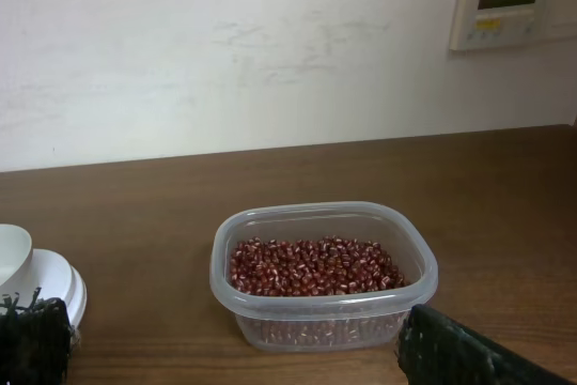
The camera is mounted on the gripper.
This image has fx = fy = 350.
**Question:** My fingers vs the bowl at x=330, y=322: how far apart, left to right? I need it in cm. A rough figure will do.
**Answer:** right: 6 cm

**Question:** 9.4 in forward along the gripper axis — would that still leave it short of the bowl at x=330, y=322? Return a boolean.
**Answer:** false

